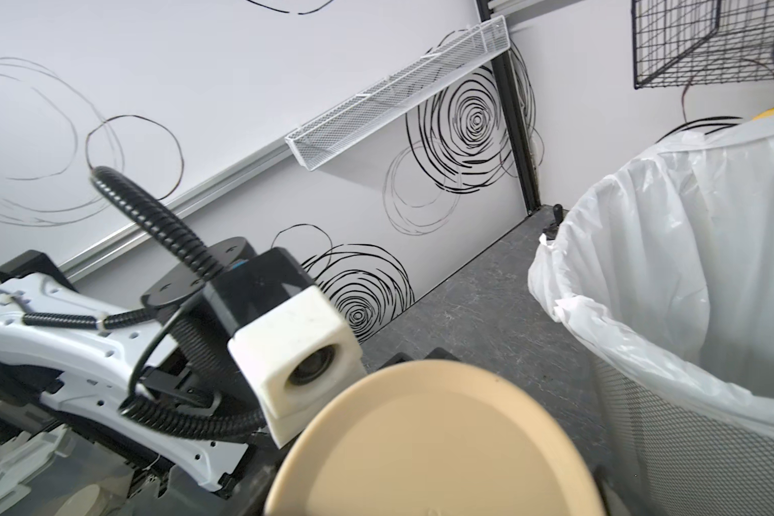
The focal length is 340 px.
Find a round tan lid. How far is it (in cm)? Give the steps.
Position in the image: (435, 491)
Edges: (276, 478), (591, 478)
Size in pixels = 591 - 276 = 315 px
Real size: about 7.7 cm
Distance from the camera = focal length * real size / size in pixels = 340 * 7.7 / 315 = 8.3 cm
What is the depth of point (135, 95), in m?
0.505
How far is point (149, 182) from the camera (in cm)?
54.5
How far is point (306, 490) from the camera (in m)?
0.083
